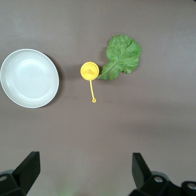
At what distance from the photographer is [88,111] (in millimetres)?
575

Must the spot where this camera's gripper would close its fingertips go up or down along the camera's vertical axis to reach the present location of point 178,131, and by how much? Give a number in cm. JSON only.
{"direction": "down", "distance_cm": 6.6}

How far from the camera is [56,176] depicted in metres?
0.638

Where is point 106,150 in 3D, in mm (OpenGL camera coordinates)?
(34, -201, -608)

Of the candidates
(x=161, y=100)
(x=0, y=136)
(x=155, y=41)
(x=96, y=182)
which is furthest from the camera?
(x=96, y=182)

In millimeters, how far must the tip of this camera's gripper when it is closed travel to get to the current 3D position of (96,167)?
512

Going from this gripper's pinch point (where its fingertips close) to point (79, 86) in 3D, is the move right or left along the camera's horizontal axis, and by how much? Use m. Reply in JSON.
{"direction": "left", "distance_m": 0.054}

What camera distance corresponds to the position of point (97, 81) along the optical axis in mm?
551

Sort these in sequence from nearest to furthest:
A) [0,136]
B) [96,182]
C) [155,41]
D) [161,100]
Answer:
[155,41], [161,100], [0,136], [96,182]

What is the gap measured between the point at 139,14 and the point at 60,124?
18.34 inches

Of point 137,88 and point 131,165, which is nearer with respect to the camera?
point 137,88

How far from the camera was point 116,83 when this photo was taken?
552 mm

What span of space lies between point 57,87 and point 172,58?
39.8cm

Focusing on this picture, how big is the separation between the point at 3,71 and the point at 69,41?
0.809 feet

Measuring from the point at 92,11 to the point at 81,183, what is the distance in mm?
646

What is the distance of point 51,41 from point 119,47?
22.3cm

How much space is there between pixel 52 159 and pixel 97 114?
0.852 feet

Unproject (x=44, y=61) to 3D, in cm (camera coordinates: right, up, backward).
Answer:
(-17.8, 12.1, -52.7)

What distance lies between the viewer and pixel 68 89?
55.8cm

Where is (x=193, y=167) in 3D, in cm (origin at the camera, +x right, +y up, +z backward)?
(38.0, -27.5, -62.1)

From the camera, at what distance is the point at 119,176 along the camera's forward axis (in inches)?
24.96

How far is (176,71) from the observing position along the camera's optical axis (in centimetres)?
53.9

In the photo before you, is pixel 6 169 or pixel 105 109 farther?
pixel 6 169

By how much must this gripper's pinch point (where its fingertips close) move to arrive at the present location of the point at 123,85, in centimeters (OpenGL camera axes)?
(9.9, 10.5, -38.9)

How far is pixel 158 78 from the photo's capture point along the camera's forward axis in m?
0.545

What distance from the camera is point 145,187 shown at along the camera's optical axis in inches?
3.79

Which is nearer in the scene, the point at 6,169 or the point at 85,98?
the point at 85,98
